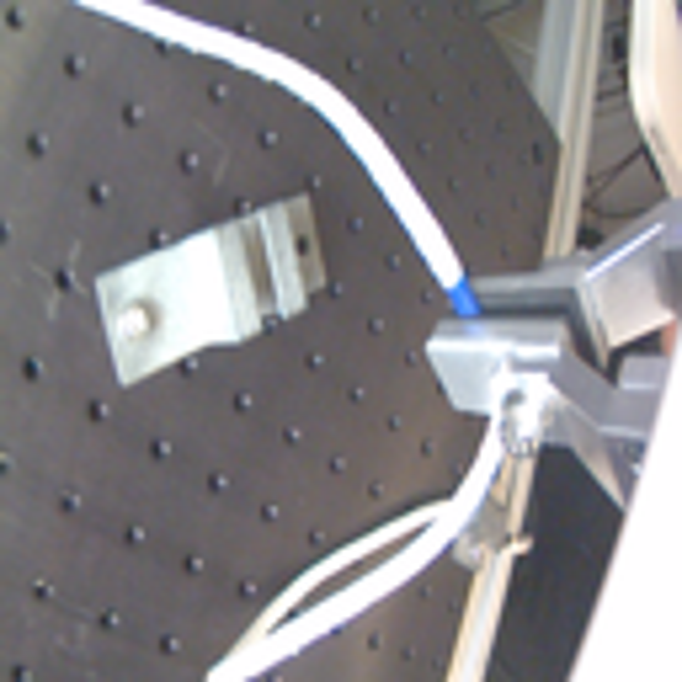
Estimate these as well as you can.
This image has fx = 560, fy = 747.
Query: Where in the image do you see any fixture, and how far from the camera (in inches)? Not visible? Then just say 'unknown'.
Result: [210, 285], 6.7in
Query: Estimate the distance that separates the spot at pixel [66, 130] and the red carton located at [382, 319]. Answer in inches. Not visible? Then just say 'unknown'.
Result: unknown
